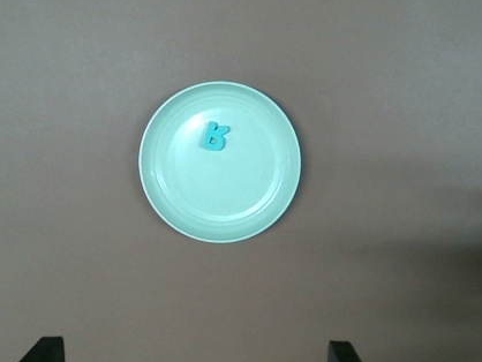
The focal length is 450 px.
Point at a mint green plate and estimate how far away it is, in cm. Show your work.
Position in the image: (180, 208)
Opposite edges: (138, 162), (301, 162)
Apparent size = 301 − 138 = 163 px
Physical size ≈ 20.1 cm
Depth = focal length × physical size ÷ apparent size = 450 × 20.1 ÷ 163 = 55.5 cm
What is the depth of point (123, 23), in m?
0.551
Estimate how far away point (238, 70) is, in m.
0.555
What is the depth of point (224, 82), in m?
0.533
